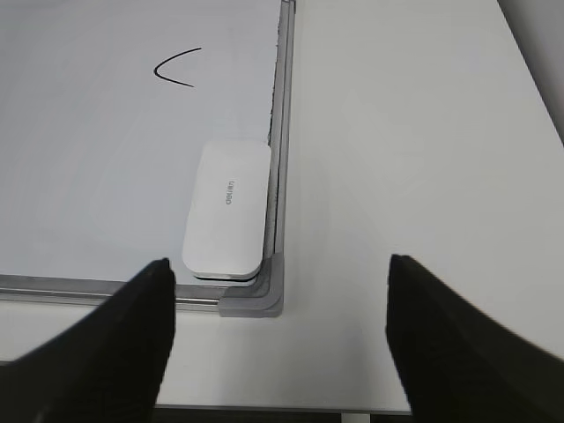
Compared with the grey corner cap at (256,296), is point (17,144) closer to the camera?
no
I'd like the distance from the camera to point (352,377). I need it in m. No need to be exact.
0.30 m
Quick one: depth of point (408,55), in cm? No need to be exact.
51 cm
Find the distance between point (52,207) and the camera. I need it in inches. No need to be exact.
15 in
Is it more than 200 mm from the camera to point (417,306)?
no
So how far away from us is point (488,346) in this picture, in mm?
76 mm
